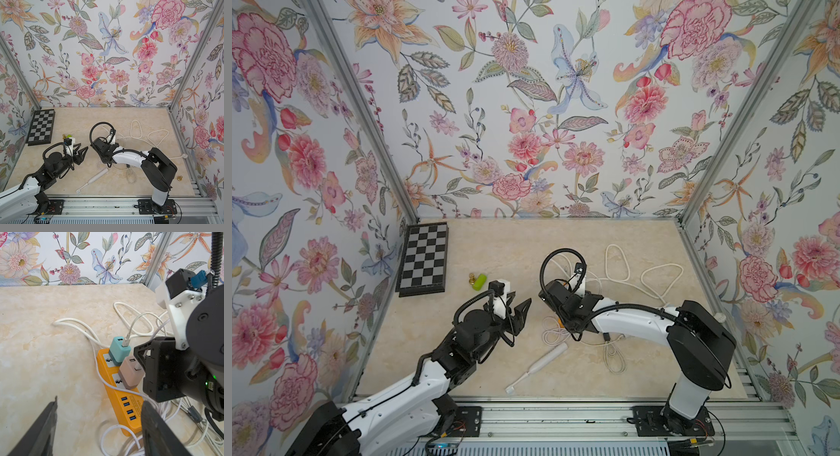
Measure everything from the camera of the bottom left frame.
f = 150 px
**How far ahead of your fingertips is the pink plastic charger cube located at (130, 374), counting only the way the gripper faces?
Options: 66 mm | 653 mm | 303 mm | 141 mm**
141 mm

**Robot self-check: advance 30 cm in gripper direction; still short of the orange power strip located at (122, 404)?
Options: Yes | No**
No

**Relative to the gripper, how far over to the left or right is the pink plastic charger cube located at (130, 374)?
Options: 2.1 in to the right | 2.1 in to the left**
2.1 in to the right

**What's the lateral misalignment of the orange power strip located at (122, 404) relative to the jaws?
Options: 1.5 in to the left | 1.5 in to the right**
1.5 in to the right

